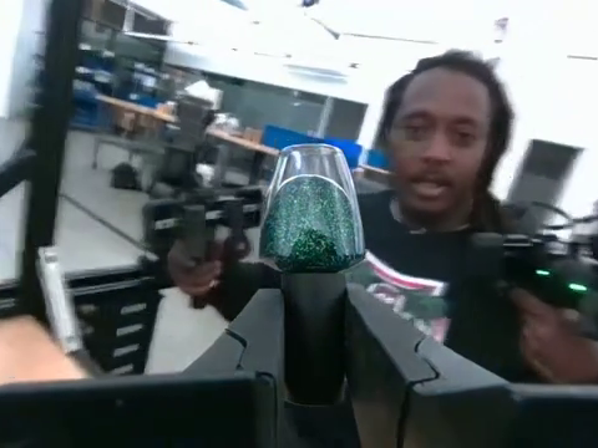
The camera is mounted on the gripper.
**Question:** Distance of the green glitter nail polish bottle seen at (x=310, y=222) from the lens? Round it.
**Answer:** 10 centimeters

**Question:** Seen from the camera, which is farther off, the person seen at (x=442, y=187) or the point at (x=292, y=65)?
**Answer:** The point at (x=292, y=65)

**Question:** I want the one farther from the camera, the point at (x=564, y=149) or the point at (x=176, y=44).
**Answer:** The point at (x=176, y=44)

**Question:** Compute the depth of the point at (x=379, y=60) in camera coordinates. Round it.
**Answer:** 481 centimeters

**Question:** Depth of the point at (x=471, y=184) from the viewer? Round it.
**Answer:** 67 centimeters

